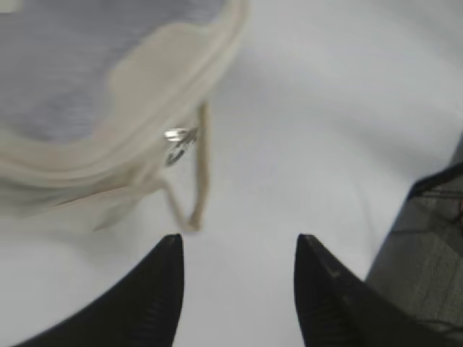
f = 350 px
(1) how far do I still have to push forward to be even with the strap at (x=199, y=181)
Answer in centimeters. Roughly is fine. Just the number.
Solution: 17
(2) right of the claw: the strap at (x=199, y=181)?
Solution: no
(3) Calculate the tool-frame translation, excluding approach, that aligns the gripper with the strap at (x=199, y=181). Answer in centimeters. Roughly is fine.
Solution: 3 left / 5 down
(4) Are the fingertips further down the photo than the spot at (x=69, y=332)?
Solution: no
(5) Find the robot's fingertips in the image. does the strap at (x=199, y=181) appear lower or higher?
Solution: higher
